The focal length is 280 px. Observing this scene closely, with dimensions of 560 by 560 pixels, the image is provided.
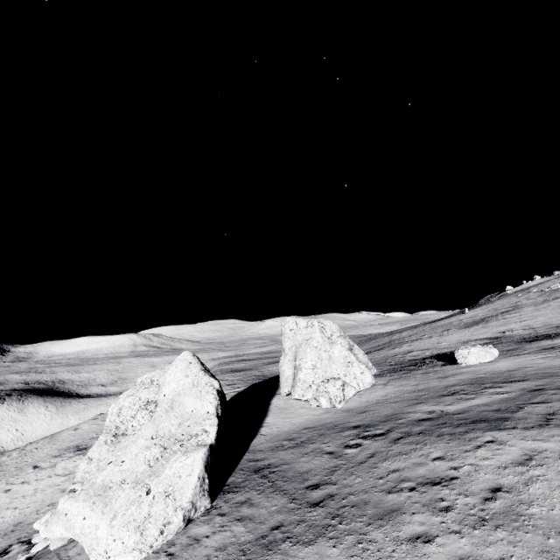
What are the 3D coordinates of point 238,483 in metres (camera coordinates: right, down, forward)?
(-1.68, 8.22, 11.31)

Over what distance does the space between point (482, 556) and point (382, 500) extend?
2.71m

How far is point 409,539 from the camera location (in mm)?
6352

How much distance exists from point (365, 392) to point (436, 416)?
7.01 m

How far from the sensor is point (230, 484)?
1142 centimetres

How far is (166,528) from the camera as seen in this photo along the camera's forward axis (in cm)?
886

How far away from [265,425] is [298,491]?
8540mm

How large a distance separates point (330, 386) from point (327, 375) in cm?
139

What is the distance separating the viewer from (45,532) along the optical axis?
10281mm

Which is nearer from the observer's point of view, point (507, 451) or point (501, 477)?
point (501, 477)

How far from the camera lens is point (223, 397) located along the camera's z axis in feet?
46.6

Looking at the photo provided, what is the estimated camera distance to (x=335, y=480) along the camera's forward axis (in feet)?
31.4

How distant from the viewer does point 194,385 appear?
1379 centimetres

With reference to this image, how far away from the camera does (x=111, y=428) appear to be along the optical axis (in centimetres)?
1261

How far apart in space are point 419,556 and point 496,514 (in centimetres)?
208

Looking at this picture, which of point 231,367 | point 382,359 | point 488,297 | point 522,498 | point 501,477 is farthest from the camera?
point 488,297

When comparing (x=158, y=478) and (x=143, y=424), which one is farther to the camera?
(x=143, y=424)

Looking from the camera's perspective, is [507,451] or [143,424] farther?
[143,424]

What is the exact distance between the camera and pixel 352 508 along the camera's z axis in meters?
7.89

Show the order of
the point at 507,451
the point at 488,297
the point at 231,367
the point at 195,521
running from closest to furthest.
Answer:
the point at 507,451
the point at 195,521
the point at 231,367
the point at 488,297

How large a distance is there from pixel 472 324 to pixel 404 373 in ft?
82.8

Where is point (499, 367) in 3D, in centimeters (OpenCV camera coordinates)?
(1338, 537, 1709)

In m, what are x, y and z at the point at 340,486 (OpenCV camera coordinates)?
(1.98, 6.74, 9.12)
